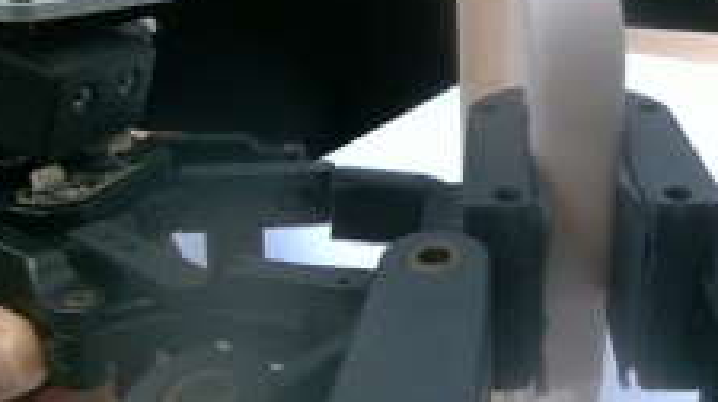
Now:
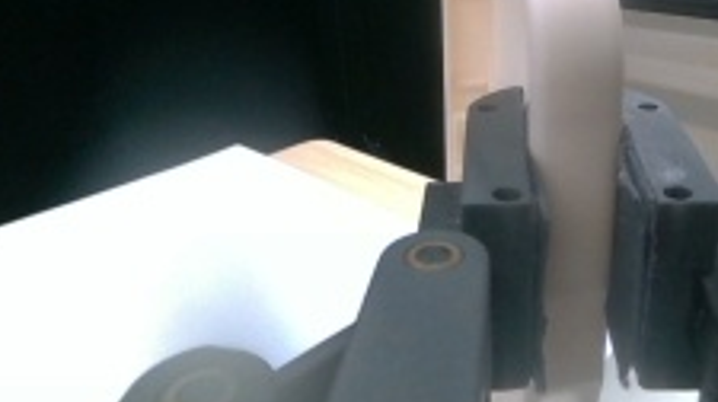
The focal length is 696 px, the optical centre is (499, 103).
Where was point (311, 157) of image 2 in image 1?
hidden
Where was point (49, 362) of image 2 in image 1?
hidden
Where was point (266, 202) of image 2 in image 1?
hidden
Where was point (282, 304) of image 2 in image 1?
hidden
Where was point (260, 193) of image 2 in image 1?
hidden
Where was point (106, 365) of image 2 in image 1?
hidden
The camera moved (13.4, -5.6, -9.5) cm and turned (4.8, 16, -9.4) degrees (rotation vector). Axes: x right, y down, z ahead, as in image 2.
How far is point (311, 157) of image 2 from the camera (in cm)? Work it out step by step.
Match in image 1: hidden, so can't triangulate
Depth ≈ 75.9 cm
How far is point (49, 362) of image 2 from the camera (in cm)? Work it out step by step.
Match in image 1: hidden, so can't triangulate
Depth ≈ 42.2 cm
